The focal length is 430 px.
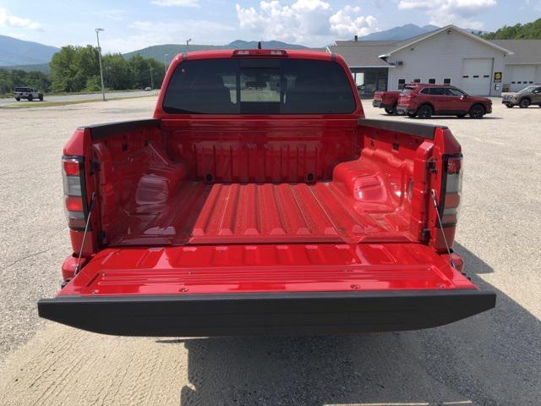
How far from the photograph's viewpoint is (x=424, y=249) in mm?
2781

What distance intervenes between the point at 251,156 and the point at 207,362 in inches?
88.8

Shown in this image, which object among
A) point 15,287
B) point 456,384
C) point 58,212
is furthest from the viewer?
point 58,212

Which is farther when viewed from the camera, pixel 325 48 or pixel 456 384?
pixel 325 48

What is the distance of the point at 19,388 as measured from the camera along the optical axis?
9.11 feet

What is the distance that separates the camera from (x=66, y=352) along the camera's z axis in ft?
10.4

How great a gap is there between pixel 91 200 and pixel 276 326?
1375 millimetres

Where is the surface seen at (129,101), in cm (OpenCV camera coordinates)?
(-1656, -1198, 5012)

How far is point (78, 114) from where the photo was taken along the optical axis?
29.2 metres

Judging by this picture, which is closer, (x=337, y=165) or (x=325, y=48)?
(x=337, y=165)

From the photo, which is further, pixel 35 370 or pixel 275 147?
pixel 275 147

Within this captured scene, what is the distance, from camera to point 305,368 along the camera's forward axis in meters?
2.98

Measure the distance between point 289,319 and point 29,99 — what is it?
63574mm

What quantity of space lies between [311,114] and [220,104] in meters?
0.97

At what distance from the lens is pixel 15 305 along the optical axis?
3826 millimetres

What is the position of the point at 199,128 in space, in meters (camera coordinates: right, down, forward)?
(-0.75, -0.79, 4.50)

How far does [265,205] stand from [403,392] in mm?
1859

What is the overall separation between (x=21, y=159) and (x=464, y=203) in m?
11.2

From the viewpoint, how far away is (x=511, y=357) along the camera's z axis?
3084 millimetres

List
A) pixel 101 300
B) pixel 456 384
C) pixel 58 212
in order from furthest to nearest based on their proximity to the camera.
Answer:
pixel 58 212
pixel 456 384
pixel 101 300

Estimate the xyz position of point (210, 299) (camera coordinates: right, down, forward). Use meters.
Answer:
(-0.30, 0.48, 2.11)

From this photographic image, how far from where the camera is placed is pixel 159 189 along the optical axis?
3730mm

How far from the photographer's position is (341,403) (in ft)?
8.69
